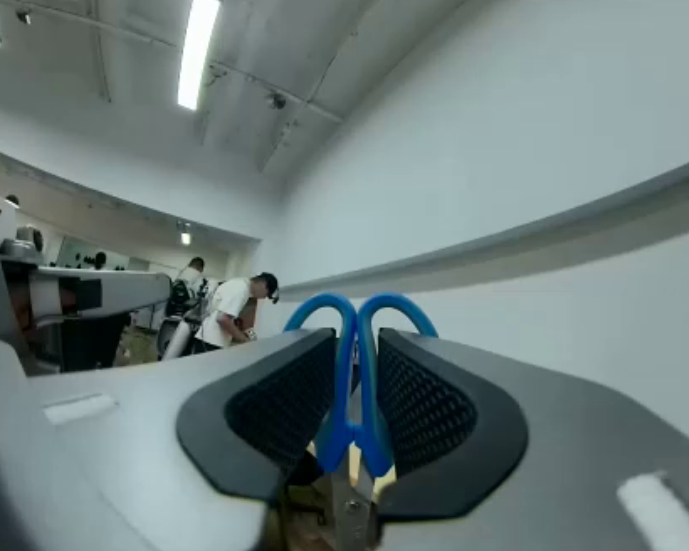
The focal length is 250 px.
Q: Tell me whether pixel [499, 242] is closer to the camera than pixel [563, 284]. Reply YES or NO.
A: NO
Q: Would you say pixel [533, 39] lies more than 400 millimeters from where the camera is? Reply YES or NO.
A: YES
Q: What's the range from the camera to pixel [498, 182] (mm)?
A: I'd say 791 millimeters.
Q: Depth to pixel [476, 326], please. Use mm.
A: Looks like 1006 millimeters.
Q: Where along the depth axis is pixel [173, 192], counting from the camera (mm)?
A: 2657 millimeters, roughly.
